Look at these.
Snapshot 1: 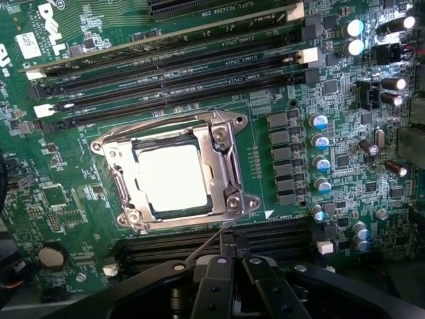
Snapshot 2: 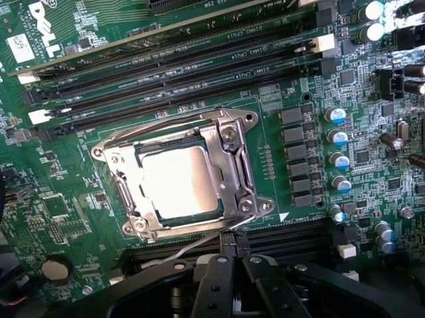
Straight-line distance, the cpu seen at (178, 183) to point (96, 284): 11.7 centimetres.
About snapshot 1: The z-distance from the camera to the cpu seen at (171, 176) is 16.6 centimetres.
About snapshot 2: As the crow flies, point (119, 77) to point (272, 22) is 8.4 centimetres.
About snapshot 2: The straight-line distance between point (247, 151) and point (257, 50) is 5.4 centimetres.
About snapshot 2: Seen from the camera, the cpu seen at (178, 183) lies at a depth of 15.5 centimetres.
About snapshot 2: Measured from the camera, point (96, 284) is 20.0 centimetres away.
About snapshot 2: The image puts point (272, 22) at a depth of 12.7 centimetres.
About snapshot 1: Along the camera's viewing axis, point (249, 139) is 16.2 centimetres out.
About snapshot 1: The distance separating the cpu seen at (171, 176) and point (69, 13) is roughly 11.0 centimetres.
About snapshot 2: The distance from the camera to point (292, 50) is 13.0 centimetres.
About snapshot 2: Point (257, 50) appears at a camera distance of 13.3 centimetres.
